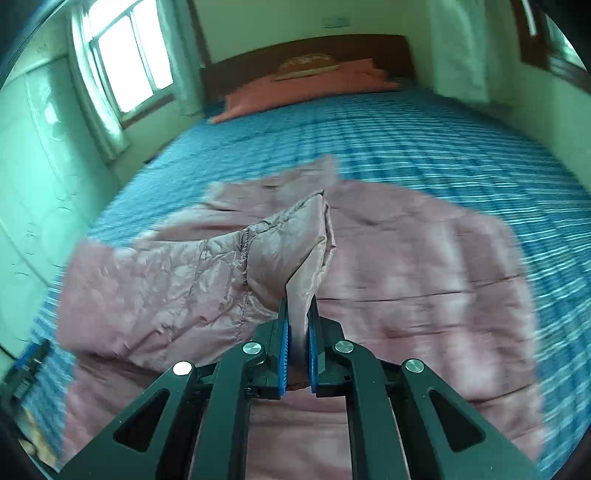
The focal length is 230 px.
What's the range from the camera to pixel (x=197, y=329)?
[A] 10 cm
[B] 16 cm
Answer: B
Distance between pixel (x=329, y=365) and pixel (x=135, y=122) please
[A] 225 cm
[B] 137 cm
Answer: A
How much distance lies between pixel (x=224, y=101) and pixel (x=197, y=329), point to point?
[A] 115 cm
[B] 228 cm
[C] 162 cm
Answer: C
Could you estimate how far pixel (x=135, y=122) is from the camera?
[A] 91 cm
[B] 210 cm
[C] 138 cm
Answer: C
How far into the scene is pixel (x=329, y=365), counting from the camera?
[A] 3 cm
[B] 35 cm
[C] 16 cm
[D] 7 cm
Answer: D
